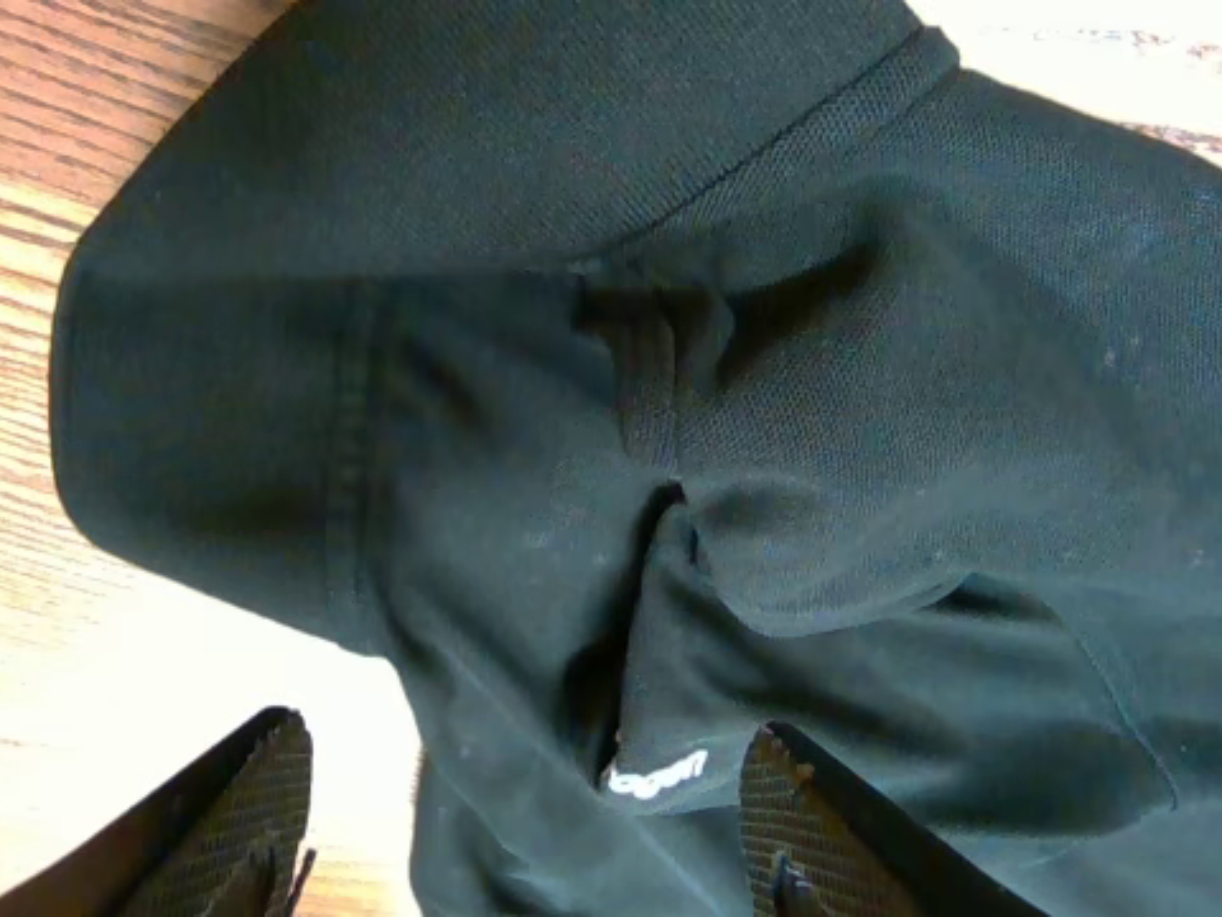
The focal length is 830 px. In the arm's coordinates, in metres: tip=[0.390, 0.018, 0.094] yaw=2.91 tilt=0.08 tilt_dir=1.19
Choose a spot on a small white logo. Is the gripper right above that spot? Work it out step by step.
Small white logo: at (640, 785)
Going straight down, the gripper lands at: (536, 389)
Offset right in the image ≈ 0.028 m
Offset up in the image ≈ -0.105 m
Image right, in the arm's axes = (cos(yaw), sin(yaw)) = (cos(2.91), sin(2.91)) = (-0.973, 0.230)
Image up, in the arm's axes = (-sin(yaw), cos(yaw)) = (-0.230, -0.973)
Move = offset right × image right + offset up × image up = 0.028 × (-0.973, 0.230) + (-0.105) × (-0.230, -0.973) = (-0.003, 0.109) m
Goal = tip + move = (0.390, 0.018) + (-0.003, 0.109) = (0.387, 0.127) m
Distance to move = √((-0.003)² + 0.109²) = 0.109 m
Lined up (within 0.02 m)? 0.109 ≥ 0.02, so no
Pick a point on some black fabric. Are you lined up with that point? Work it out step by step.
Black fabric: at (538, 268)
Going straight down, the gripper lands at: (536, 389)
Offset right in the image ≈ 0.000 m
Offset up in the image ≈ 0.026 m
Image right, in the arm's axes = (cos(yaw), sin(yaw)) = (cos(2.91), sin(2.91)) = (-0.973, 0.230)
Image up, in the arm's axes = (-sin(yaw), cos(yaw)) = (-0.230, -0.973)
Move = offset right × image right + offset up × image up = 0.000 × (-0.973, 0.230) + 0.026 × (-0.230, -0.973) = (-0.006, -0.025) m
Goal = tip + move = (0.390, 0.018) + (-0.006, -0.025) = (0.384, -0.007) m
Distance to move = √((-0.006)² + (-0.025)²) = 0.026 m
Lined up (within 0.02 m)? 0.026 ≥ 0.02, so no
